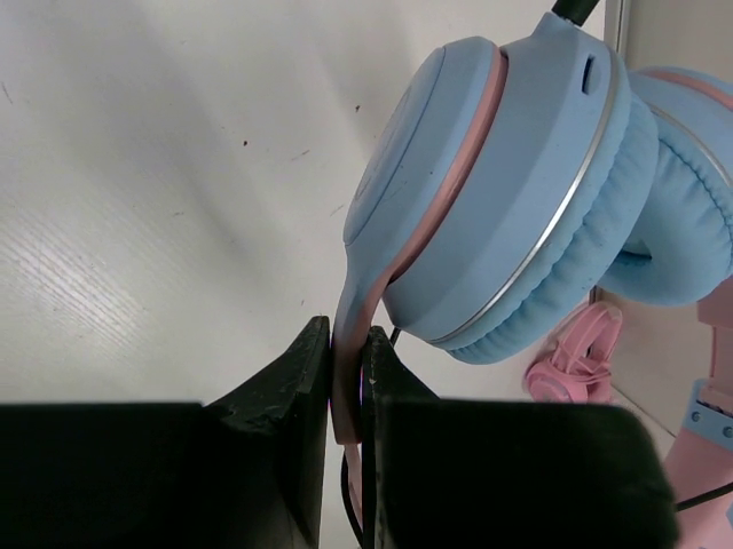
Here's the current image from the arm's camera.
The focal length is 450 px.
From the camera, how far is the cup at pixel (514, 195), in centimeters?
9.5 centimeters
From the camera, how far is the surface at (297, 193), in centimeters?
36.8 centimeters
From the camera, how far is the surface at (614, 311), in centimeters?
75.9 centimeters
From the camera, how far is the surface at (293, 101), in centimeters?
32.3 centimeters
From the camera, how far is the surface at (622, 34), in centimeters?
45.2 centimeters
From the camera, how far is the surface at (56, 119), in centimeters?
26.0 centimeters
